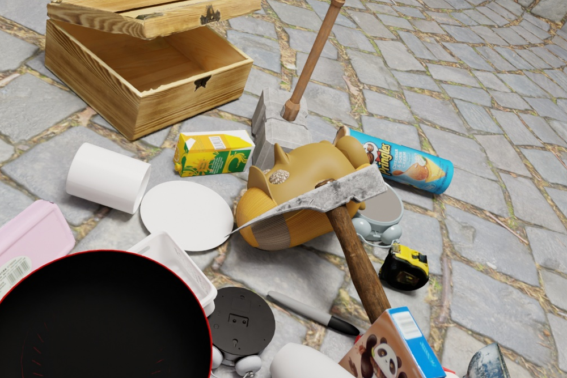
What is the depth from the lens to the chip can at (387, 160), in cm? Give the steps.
Edge pixels: (333, 141), (451, 180)
Real span parallel to the image plane ≈ 23.7 cm
Apparent span = √((451 − 333)² + (180 − 141)²) = 124 px
Focal length ≈ 520 px
Distance from the camera = focal length × real span / apparent span = 520 × 23.7 / 124 = 99.4 cm
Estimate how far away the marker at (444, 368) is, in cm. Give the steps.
Edge pixels: (355, 338), (454, 371)
Real span parallel to the image plane ≈ 14.2 cm
Apparent span = √((454 − 355)² + (371 − 338)²) = 104 px
Distance from the camera = focal length × real span / apparent span = 520 × 14.2 / 104 = 71.0 cm
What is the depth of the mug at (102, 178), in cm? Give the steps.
Edge pixels: (70, 165), (145, 190)
Real span parallel to the image plane ≈ 11.1 cm
Apparent span = √((145 − 70)² + (190 − 165)²) = 79 px
Distance from the camera = focal length × real span / apparent span = 520 × 11.1 / 79 = 73.1 cm
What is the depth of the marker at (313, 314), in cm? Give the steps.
Edge pixels: (266, 294), (359, 334)
Real span parallel to the image plane ≈ 13.9 cm
Apparent span = √((359 − 266)² + (334 − 294)²) = 101 px
Distance from the camera = focal length × real span / apparent span = 520 × 13.9 / 101 = 71.6 cm
